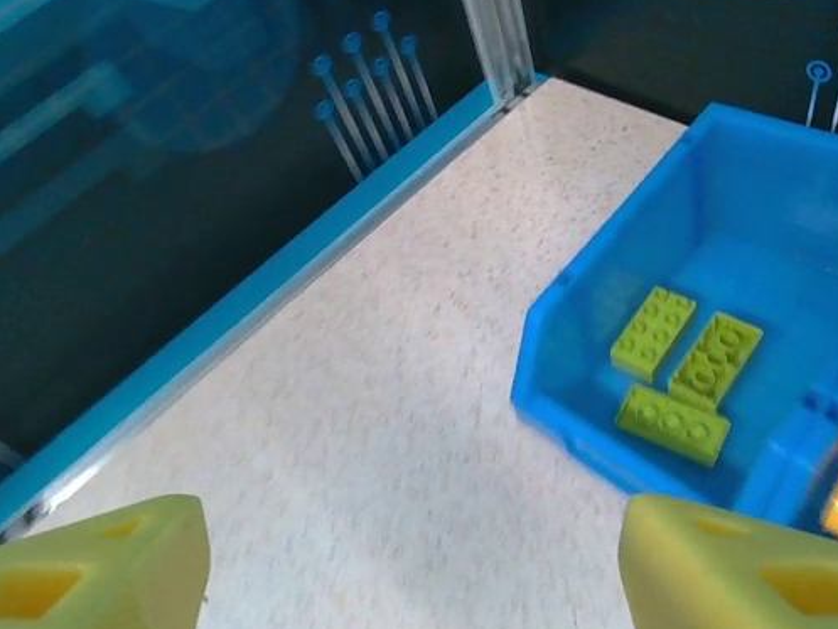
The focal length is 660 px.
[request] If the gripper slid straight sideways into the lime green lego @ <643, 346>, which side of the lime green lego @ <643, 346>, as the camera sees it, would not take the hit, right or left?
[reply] right
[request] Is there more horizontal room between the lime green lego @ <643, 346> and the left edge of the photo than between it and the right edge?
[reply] yes
